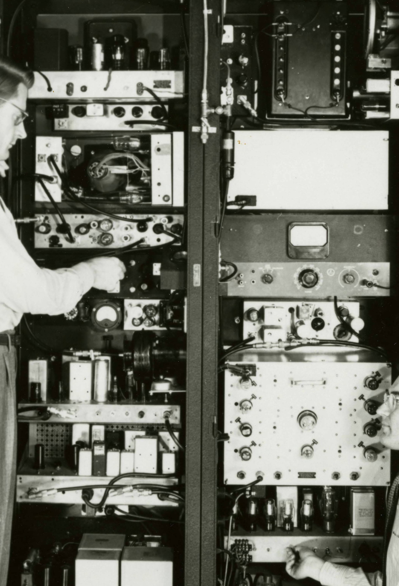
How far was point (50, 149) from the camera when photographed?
9.02 ft

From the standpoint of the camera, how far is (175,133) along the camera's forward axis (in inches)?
107

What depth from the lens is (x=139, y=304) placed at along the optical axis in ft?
9.48

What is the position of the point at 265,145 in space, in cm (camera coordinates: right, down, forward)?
(20, -46, 268)

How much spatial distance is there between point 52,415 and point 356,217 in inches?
45.5

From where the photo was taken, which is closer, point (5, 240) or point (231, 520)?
point (5, 240)

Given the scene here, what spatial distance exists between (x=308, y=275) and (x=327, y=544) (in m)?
0.86

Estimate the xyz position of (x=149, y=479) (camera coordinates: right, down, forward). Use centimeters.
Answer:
(-16, 60, 274)

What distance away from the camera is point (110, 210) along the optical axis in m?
2.82

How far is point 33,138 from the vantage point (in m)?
2.96

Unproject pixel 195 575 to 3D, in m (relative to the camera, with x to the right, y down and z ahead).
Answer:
(-0.01, 0.84, 2.53)

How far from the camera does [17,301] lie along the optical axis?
88.3 inches

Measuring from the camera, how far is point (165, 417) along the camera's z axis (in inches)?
106

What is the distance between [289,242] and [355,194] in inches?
10.0

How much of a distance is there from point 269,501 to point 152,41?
5.45 ft

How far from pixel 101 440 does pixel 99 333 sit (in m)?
0.45

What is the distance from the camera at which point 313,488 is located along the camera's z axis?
9.45 ft

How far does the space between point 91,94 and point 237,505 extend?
4.63 feet

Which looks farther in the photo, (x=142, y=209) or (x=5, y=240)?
(x=142, y=209)

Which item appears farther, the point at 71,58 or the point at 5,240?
the point at 71,58

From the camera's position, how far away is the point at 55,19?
10.0 feet
